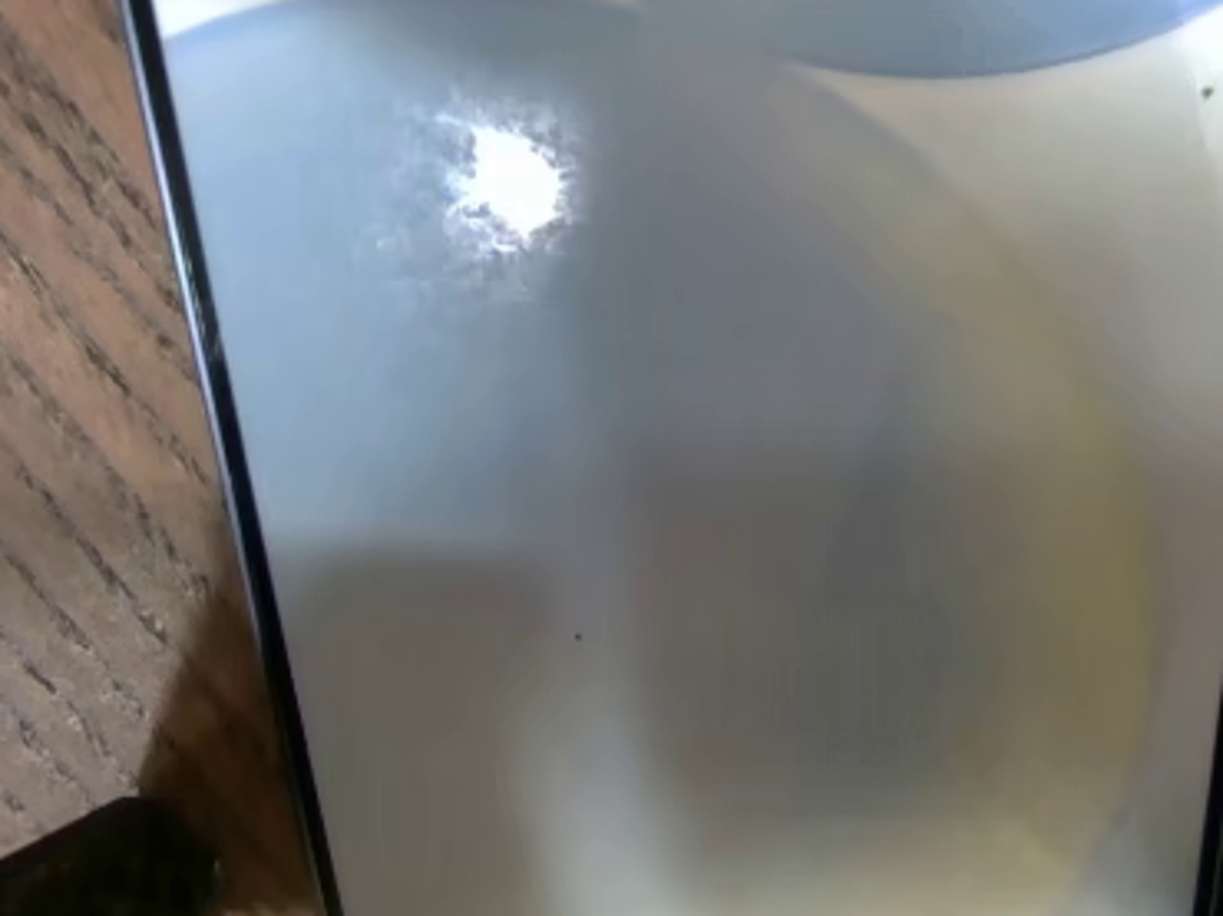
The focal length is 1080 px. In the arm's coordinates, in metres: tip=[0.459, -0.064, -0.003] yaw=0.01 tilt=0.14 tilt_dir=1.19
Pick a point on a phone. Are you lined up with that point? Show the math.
Phone: at (742, 203)
Going straight down, the gripper lands at: (699, 861)
Offset right in the picture ≈ 0.002 m
Offset up in the picture ≈ 0.057 m
Picture right, in the arm's axes = (cos(yaw), sin(yaw)) = (cos(0.01), sin(0.01)) = (1.000, 0.010)
Picture up, in the arm's axes = (-sin(yaw), cos(yaw)) = (-0.010, 1.000)
Move = offset right * picture right + offset up * picture up = 0.002 * (1.000, 0.010) + 0.057 * (-0.010, 1.000) = (0.001, 0.057) m
Target = tip + move = (0.459, -0.064) + (0.001, 0.057) = (0.460, -0.007) m
Distance to move = sqrt(0.001^2 + 0.057^2) = 0.057 m
Lined up (within 0.02 m)? 0.057 >= 0.02, so no
